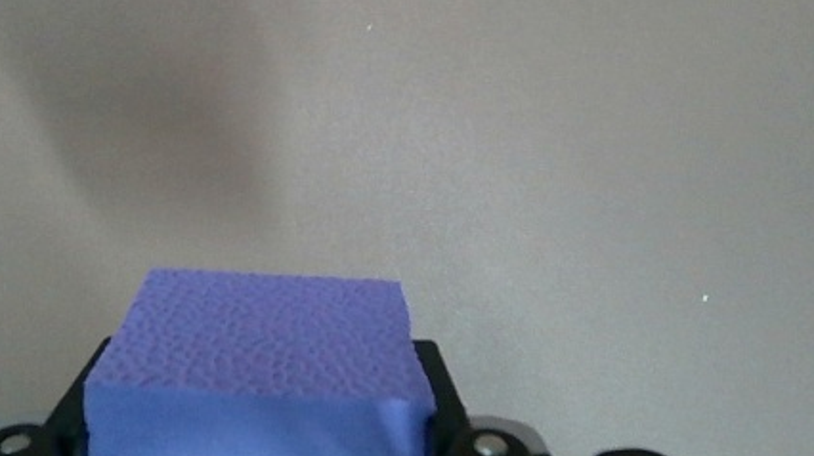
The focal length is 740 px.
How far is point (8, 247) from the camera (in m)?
0.274
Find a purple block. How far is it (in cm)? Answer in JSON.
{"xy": [255, 420], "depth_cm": 12.3}
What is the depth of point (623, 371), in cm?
30.3
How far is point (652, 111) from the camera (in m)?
0.279
